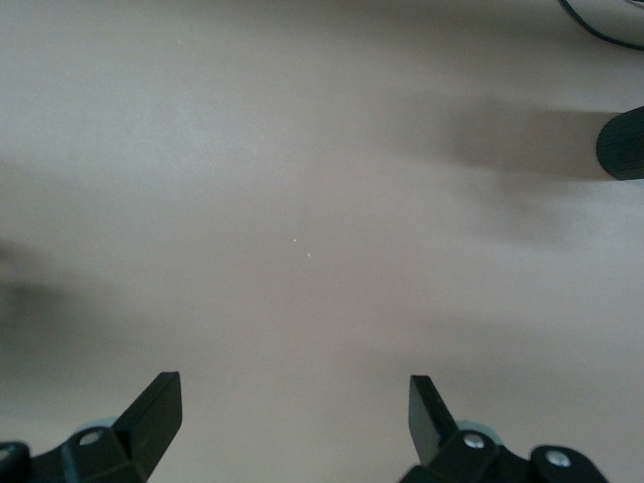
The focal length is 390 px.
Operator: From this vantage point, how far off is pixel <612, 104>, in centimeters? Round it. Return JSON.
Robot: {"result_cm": 55}
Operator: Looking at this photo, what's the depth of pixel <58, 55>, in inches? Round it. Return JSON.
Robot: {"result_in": 22}
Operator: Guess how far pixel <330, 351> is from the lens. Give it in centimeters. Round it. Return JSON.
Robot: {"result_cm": 59}
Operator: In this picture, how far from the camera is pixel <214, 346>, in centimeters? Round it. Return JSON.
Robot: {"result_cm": 60}
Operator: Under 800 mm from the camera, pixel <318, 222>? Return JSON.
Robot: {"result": true}
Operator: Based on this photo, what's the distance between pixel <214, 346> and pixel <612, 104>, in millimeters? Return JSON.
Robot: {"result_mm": 680}
